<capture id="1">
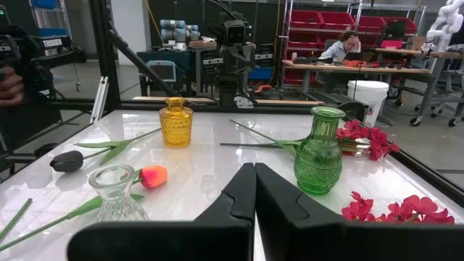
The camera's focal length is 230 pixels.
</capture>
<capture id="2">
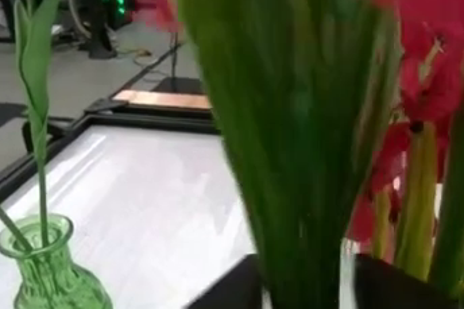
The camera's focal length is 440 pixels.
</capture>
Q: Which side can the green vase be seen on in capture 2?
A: left
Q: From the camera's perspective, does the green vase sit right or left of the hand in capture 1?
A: right
